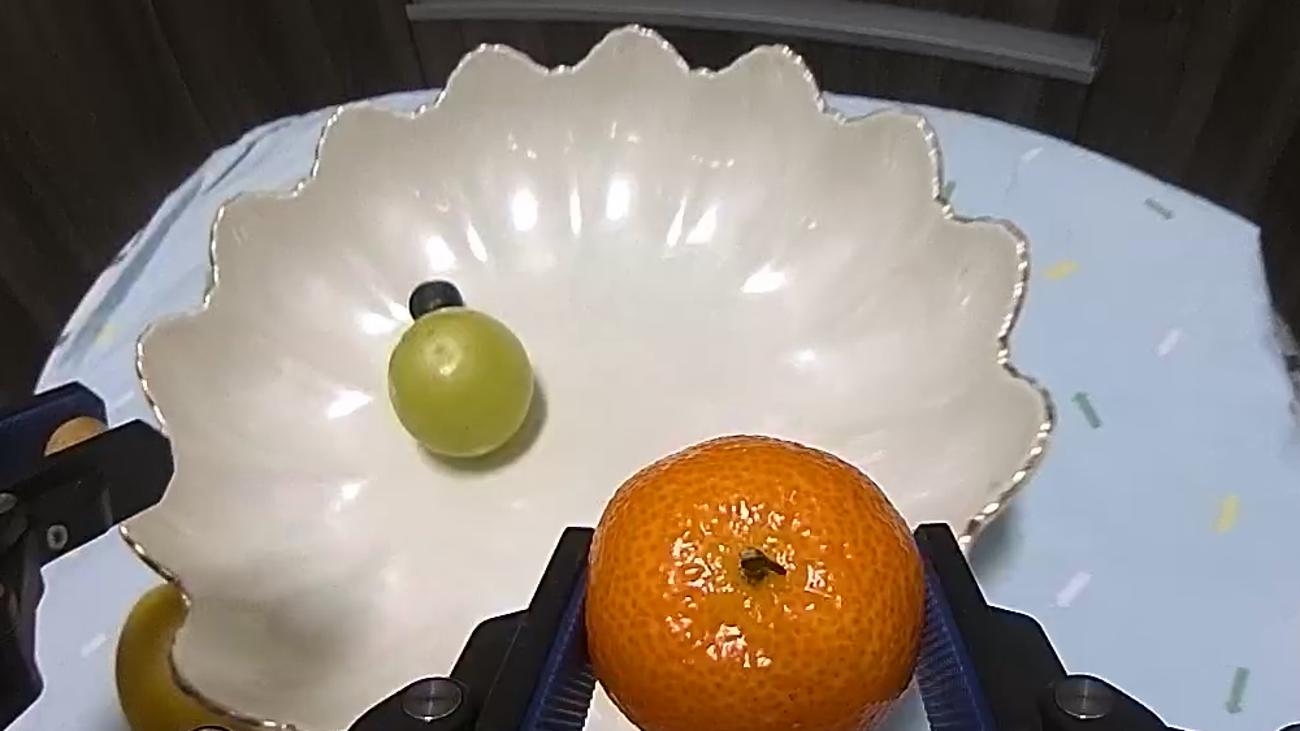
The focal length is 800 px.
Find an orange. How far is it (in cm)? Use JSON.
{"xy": [753, 605], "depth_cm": 8.8}
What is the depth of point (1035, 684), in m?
0.078
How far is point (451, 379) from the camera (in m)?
0.232
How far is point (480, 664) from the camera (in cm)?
8.5
